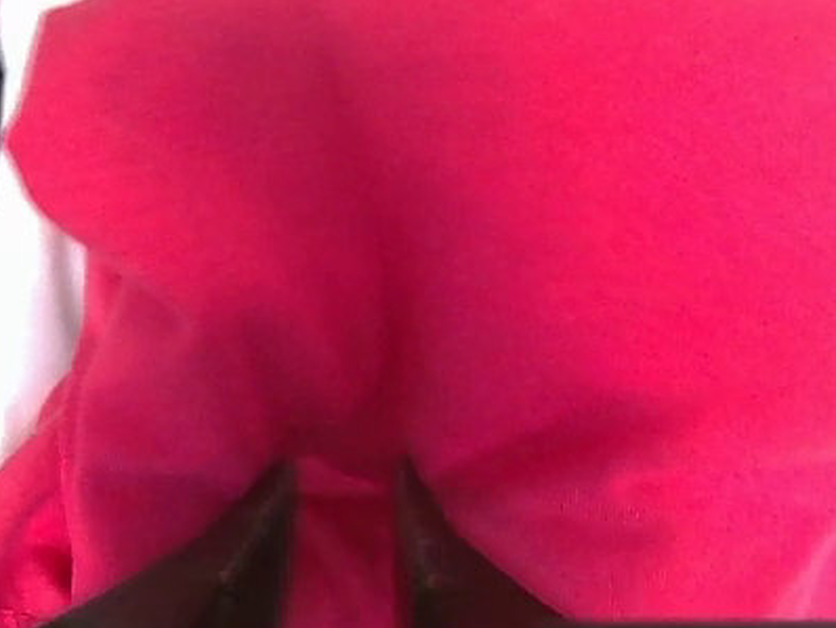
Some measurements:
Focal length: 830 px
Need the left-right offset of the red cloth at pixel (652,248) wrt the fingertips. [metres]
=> right: 0.049
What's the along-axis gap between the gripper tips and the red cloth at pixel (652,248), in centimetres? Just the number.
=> 1.4
